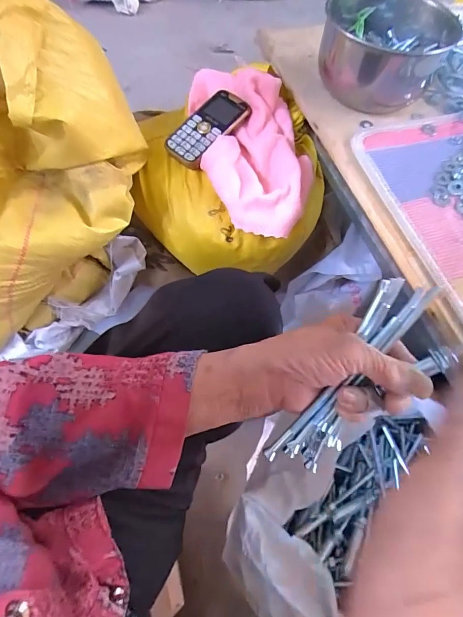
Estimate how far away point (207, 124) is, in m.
0.486
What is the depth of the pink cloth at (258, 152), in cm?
47.7
